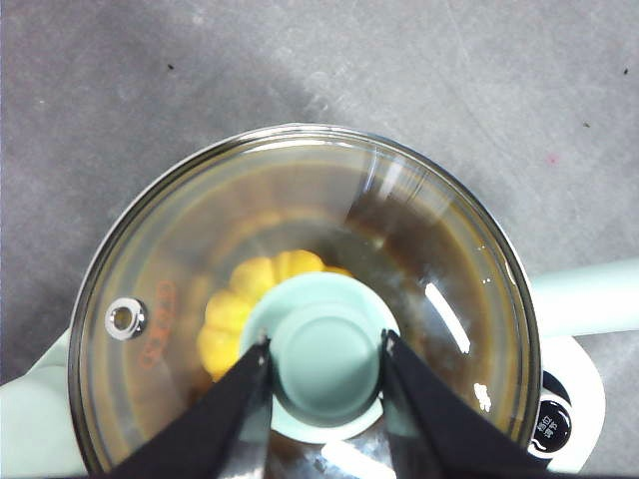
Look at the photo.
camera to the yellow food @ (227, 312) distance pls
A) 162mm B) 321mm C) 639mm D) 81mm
A) 162mm
